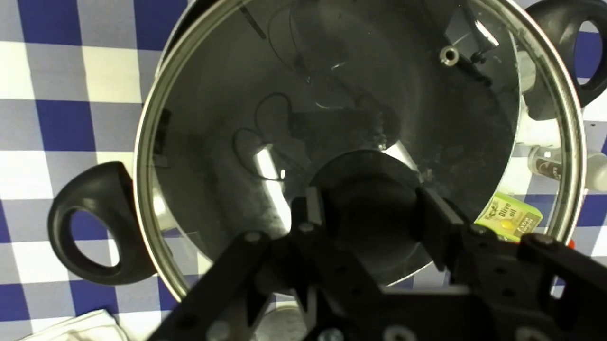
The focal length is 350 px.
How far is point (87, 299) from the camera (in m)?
0.339
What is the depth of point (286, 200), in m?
0.204
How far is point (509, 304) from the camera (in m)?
0.084
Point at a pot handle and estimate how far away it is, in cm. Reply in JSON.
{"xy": [97, 193], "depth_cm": 20.6}
